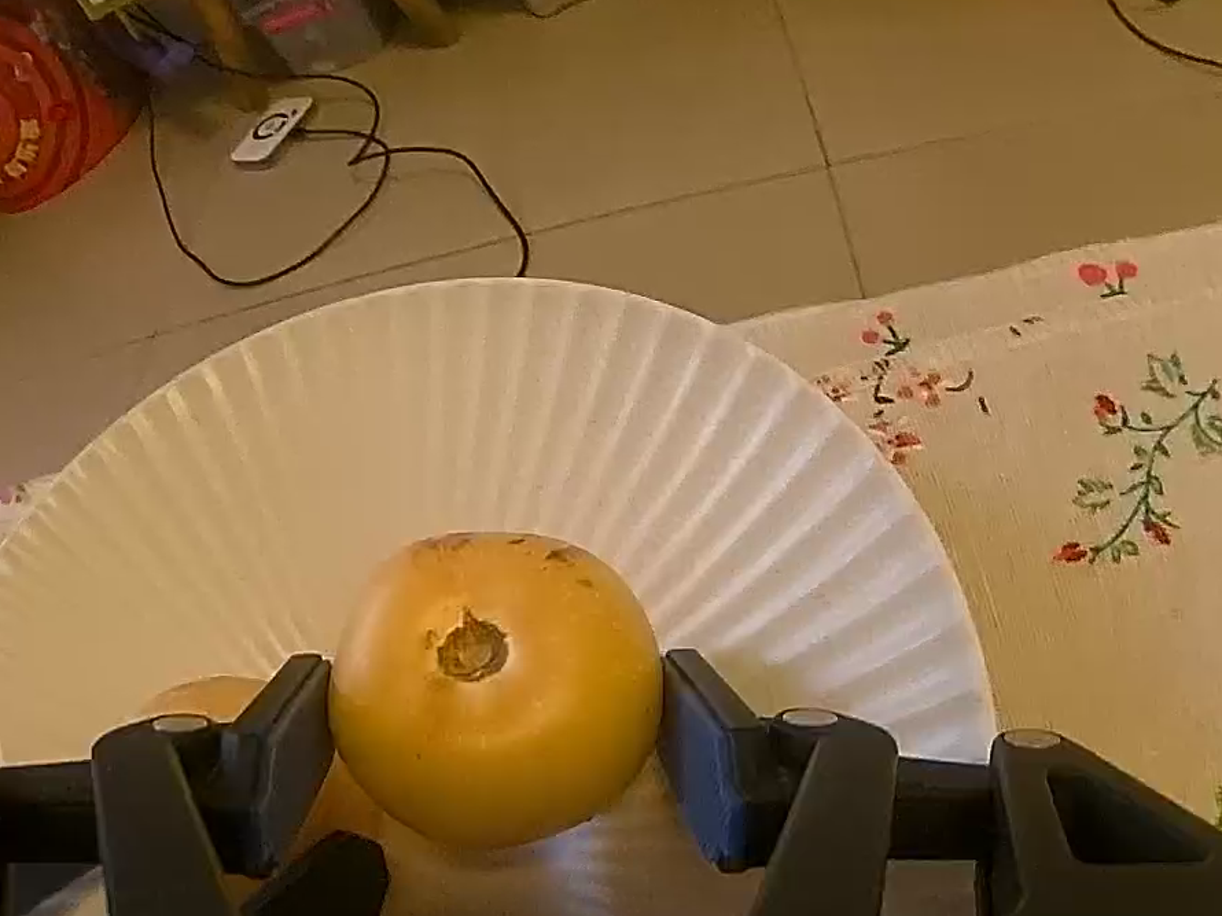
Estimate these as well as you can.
> What's the grasp width for the yellow round fruit @ column 497, row 669 (centimeters)?
4.2 cm
> The red bag @ column 2, row 80 is how far from the camera (centimeters)?
102.9 cm
